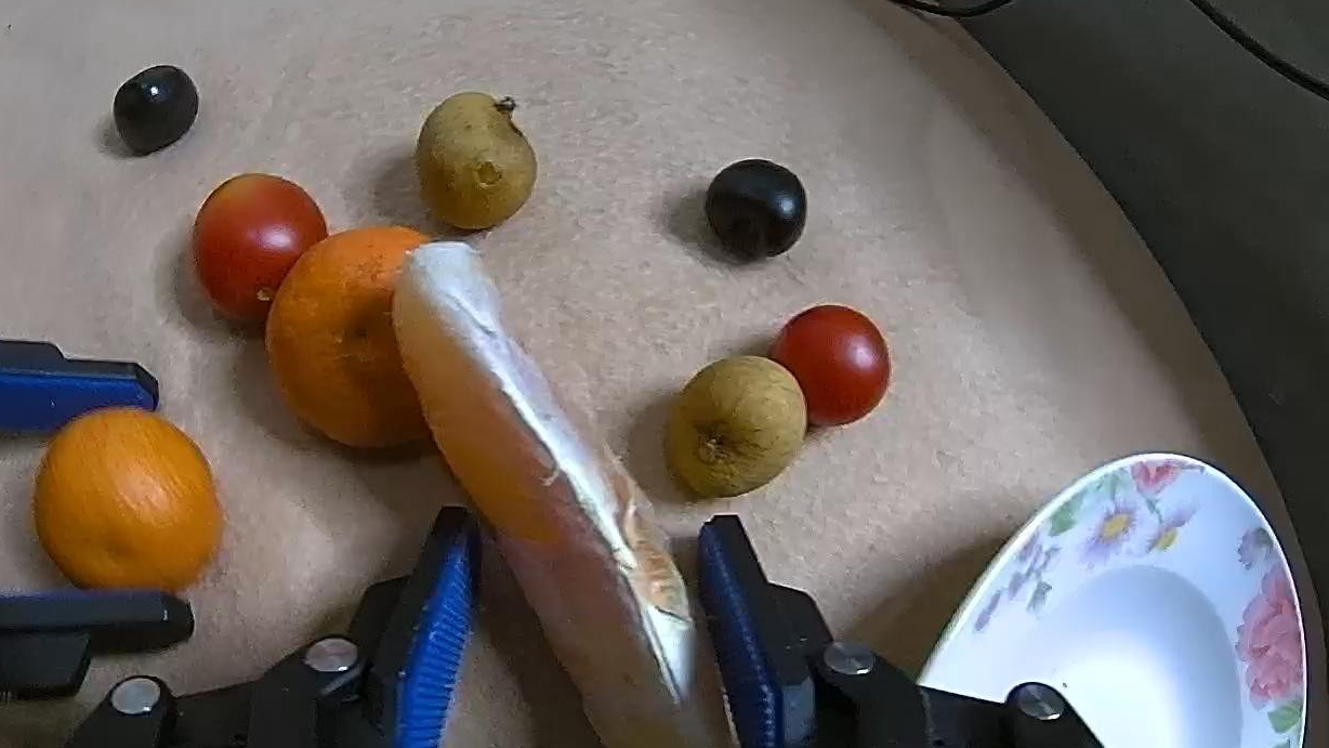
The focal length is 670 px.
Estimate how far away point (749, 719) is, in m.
0.075
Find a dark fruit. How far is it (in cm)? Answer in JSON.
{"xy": [752, 204], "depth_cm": 14.0}
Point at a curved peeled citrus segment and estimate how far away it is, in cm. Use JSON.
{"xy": [578, 536], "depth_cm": 9.1}
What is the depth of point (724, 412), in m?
0.115
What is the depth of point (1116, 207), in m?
0.178
